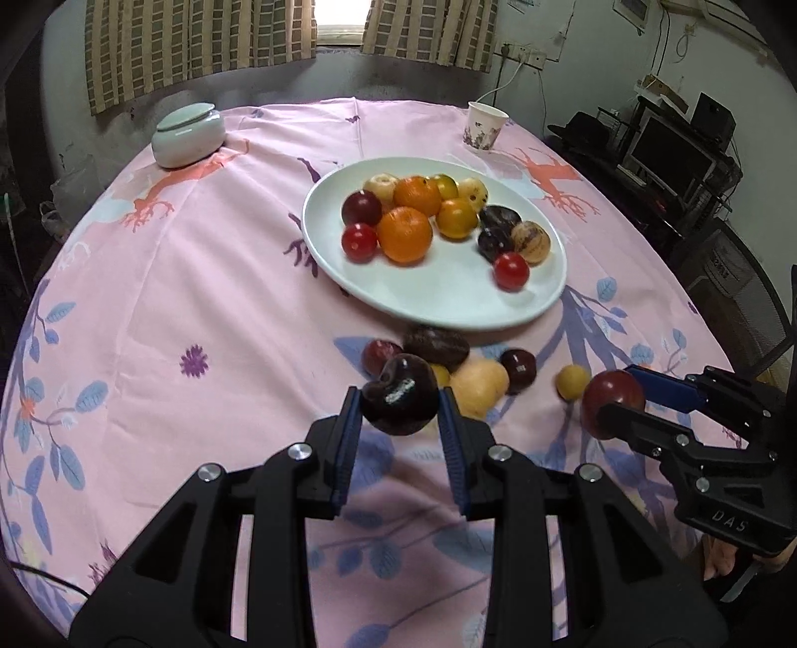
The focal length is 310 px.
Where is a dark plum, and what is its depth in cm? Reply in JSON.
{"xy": [399, 402], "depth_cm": 11.5}
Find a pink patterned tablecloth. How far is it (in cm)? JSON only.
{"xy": [199, 299], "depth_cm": 22.0}
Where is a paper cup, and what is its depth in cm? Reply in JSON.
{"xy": [484, 126], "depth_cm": 42.7}
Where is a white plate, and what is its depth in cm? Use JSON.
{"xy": [449, 309], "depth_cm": 24.2}
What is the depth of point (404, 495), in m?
0.156
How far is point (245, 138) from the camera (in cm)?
41.6
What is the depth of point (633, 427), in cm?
10.6
